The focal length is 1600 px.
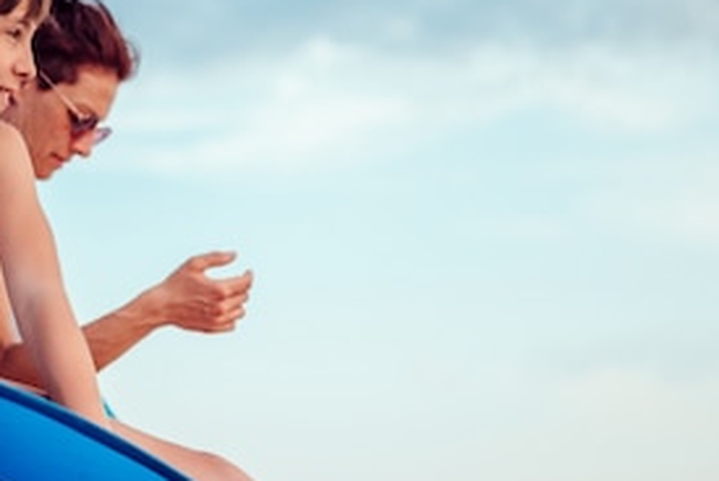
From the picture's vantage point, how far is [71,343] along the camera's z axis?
2.81 meters

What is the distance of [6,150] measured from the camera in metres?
3.09

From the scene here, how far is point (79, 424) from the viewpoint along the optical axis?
8.04 feet

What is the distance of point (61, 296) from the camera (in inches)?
114

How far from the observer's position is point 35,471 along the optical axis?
242cm

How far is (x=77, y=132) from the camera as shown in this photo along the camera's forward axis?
366 centimetres

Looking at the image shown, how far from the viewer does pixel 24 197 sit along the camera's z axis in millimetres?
3077

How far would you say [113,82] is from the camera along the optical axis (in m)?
3.67

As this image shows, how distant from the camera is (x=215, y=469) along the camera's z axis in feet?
8.76

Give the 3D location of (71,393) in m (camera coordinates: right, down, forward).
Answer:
(-0.50, 0.26, 2.74)
